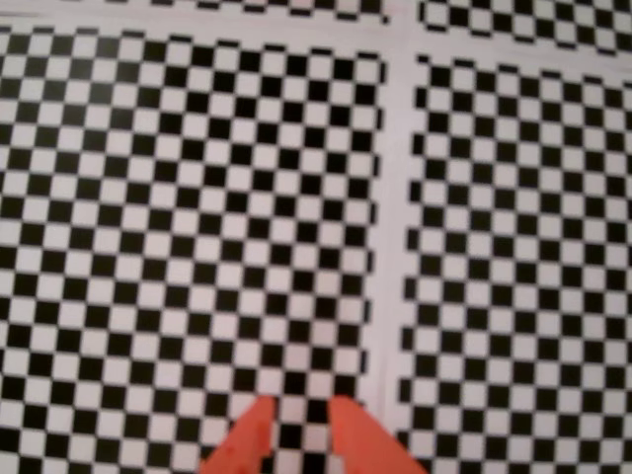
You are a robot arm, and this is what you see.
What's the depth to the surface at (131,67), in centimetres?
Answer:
9.4 centimeters.
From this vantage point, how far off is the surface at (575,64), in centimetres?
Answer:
9.9 centimeters.
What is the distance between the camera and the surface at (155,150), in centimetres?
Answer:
9.3 centimeters.
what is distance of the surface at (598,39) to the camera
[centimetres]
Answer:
10.0 centimeters.
